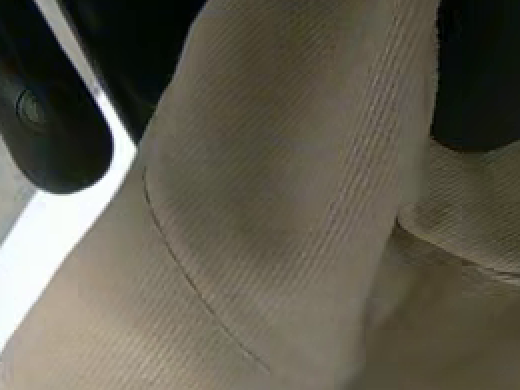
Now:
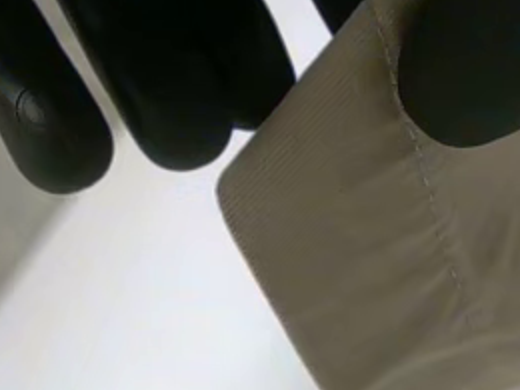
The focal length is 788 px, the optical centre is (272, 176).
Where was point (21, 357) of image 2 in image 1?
out of view
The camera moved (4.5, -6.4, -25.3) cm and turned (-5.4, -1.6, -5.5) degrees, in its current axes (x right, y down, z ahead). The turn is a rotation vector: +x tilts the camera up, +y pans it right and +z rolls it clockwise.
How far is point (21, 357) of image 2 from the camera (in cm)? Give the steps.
In image 1: out of view, so can't triangulate
Estimated depth ≈ 65.6 cm
